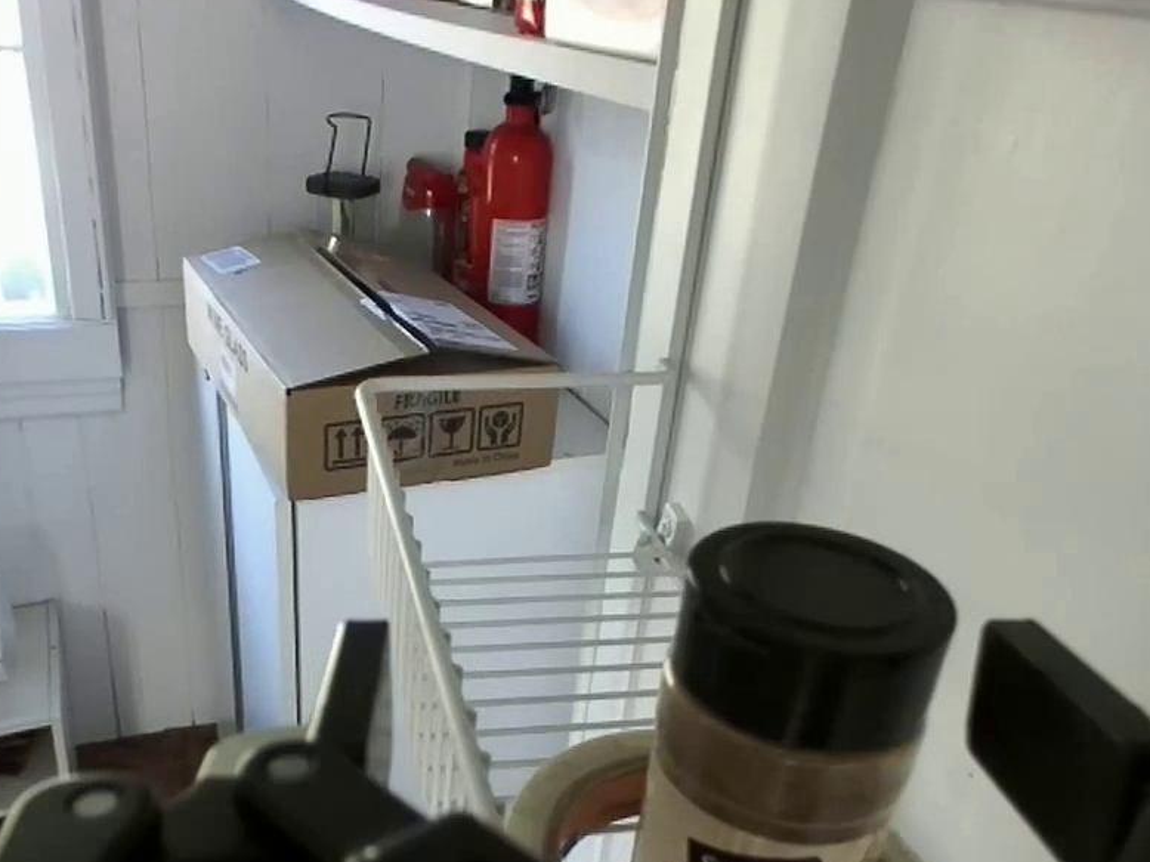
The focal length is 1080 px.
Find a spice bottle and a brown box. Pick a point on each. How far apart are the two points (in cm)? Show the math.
Spice bottle: at (812, 611), depth ≈ 16.7 cm
Brown box: at (293, 297), depth ≈ 105.8 cm
Offset across the image ≈ 33.3 cm
Depth offset = 105.8 − 16.7 = 89.1 cm
Total distance = √(offset across the image² + depth offset²) = √(33.3² + 89.1²) = 95.1 cm
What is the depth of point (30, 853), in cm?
10.0
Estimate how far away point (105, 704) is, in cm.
171.7
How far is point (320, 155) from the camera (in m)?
1.374
